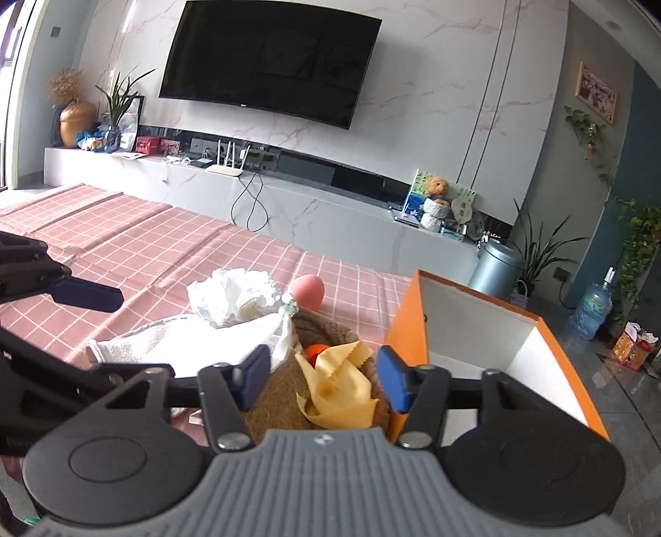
> Which lies at a shorter distance from the camera: the brown plush located at <273, 409> or the white towel located at <136, 339>?
(1) the brown plush
(2) the white towel
1
> Okay, the yellow cloth located at <339, 388> versus the pink egg-shaped ball located at <308, 289>: which one's closer to the camera?
(1) the pink egg-shaped ball
(2) the yellow cloth
2
> Distance of the crumpled white cloth located at <231, 298> from the lens?
(1) 0.32 m
(2) 0.21 m
1
> What distance separates the pink egg-shaped ball located at <308, 289> from the crumpled white cloth located at <231, 298>?
(1) 0.07 m
(2) 0.14 m
2
